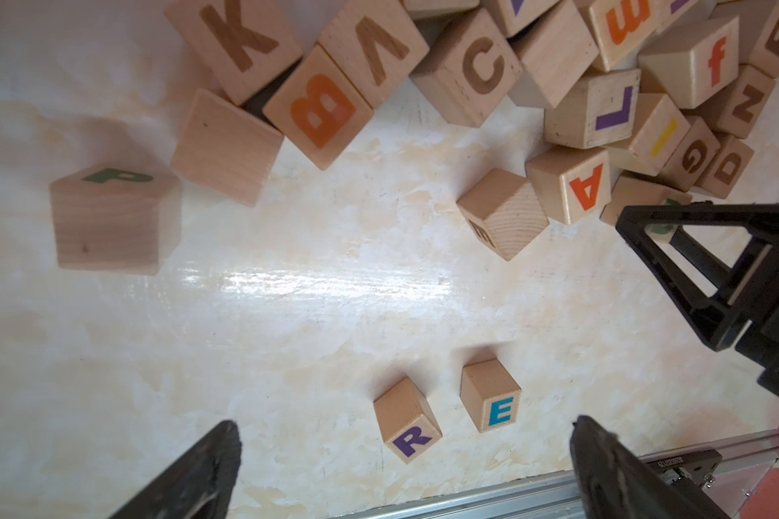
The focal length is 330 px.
Relative to the gripper, how far over to the left or right is the light-wood letter block located at (115,206)? -> 0.097 m to the left
If the hand keeps moving straight where it points, how far until the fingertips are level with the light-wood letter block located at (115,206)? -> ~0.043 m
up/down in my cam frame to face the light-wood letter block located at (115,206) -> up
